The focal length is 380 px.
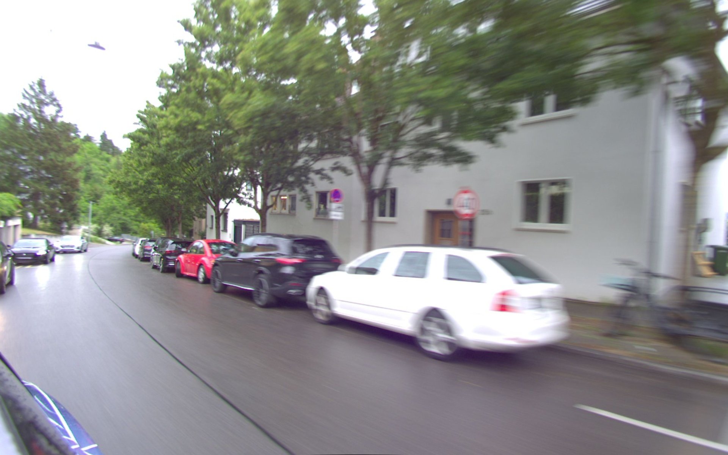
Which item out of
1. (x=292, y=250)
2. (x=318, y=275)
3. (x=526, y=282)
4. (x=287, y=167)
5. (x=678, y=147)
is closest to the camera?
(x=526, y=282)

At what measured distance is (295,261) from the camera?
26.3 ft

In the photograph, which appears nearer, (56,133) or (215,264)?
(215,264)

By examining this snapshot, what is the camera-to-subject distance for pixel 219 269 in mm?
10468

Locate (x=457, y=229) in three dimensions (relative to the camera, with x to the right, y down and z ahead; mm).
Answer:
(3348, 96, 12783)

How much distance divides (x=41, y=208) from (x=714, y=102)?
65.3 meters

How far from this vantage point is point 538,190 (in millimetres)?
12572

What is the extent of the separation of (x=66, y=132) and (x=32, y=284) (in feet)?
176

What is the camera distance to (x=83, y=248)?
36.7 m

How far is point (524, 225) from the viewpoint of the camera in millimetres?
10631

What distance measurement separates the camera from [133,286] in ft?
36.8

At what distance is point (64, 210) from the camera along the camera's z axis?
2084 inches

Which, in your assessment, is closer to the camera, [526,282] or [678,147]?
[526,282]

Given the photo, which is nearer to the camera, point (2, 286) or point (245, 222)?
point (2, 286)

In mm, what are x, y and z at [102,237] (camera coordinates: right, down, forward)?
(-53231, 2312, 78715)

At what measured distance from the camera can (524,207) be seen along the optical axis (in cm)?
1071

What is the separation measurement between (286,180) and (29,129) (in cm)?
5461

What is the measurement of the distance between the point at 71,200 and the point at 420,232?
59055mm

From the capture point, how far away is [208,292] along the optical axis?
12.4 m

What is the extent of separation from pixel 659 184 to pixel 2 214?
41488 mm

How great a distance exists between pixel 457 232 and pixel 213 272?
25.6 ft

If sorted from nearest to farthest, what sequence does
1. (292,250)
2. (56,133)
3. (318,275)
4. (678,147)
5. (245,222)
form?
1. (318,275)
2. (292,250)
3. (678,147)
4. (245,222)
5. (56,133)

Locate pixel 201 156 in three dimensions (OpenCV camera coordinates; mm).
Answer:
(-6553, -2844, 15856)
